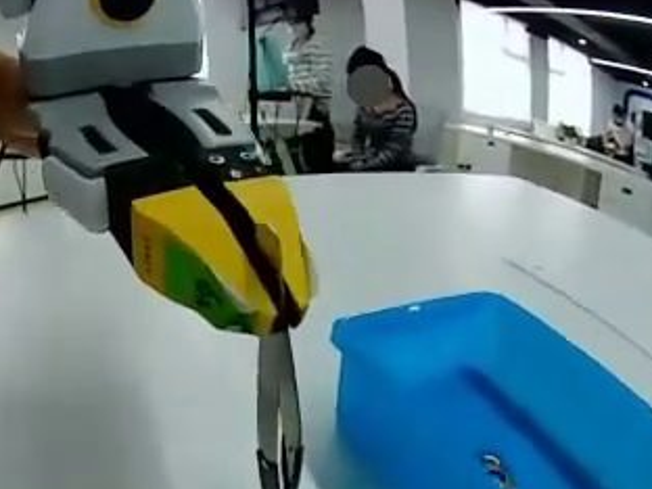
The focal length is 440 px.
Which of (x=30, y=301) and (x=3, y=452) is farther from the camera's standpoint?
(x=30, y=301)

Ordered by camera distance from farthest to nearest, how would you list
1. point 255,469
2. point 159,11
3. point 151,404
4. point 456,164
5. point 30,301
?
point 456,164 → point 30,301 → point 151,404 → point 255,469 → point 159,11

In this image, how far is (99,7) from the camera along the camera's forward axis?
0.451ft

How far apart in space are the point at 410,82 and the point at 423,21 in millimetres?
684

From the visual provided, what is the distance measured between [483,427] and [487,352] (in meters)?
0.051

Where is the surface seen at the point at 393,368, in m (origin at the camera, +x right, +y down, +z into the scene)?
(0.037, 0.063, 0.225)

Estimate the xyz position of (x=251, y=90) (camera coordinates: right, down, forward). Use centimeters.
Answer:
(-28.4, -68.4, 185.3)

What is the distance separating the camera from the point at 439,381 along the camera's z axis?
24.4 cm

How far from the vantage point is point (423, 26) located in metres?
3.951

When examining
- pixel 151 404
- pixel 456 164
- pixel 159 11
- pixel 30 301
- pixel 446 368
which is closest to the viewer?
pixel 159 11

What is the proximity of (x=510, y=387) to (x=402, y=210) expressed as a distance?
42.1 centimetres

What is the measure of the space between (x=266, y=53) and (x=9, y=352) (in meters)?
1.869

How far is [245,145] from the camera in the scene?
0.155 meters

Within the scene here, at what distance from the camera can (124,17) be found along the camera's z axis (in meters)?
0.146

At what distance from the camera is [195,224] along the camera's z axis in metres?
0.112

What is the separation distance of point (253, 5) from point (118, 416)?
6.707 feet

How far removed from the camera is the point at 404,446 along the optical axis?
160mm

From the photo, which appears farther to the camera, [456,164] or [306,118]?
[456,164]

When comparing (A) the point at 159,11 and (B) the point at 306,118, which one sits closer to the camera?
(A) the point at 159,11

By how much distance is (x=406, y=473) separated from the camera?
0.521ft

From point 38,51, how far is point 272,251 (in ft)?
0.396

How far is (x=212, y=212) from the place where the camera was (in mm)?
118

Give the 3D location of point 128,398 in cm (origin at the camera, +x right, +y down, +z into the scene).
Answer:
(-10.7, 8.3, 21.2)
